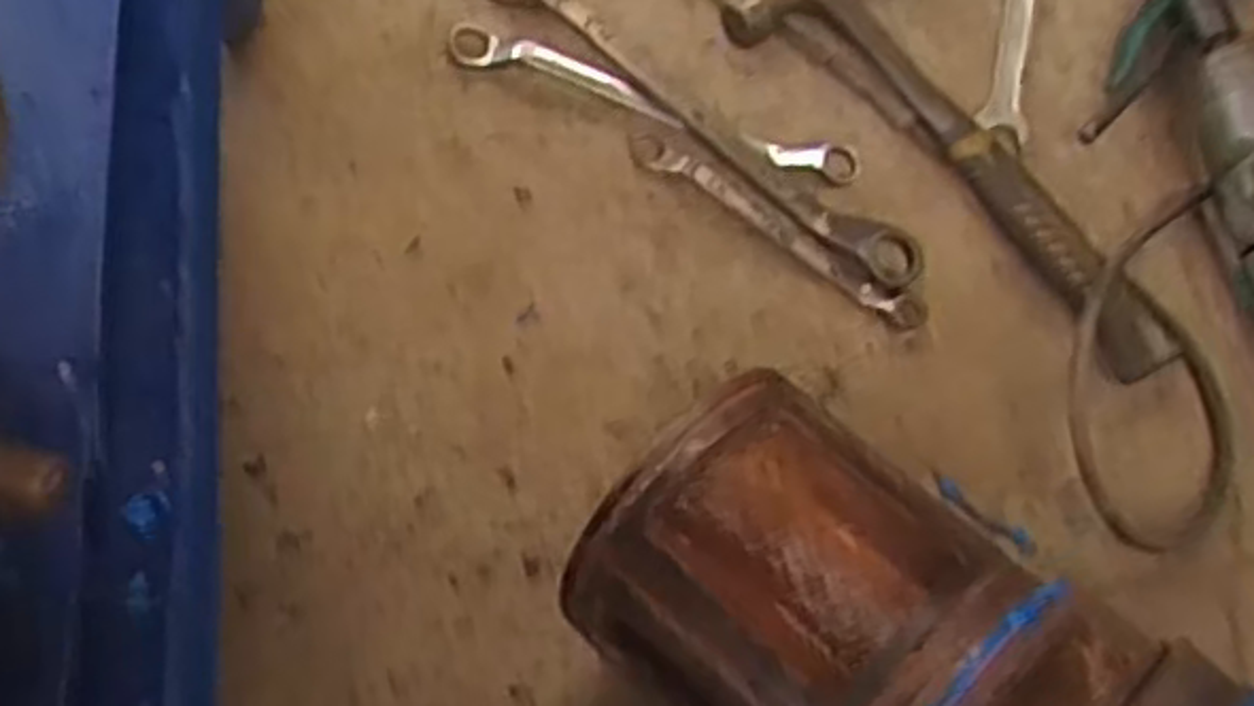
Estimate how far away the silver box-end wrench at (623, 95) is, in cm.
77.1
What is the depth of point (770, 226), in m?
0.74
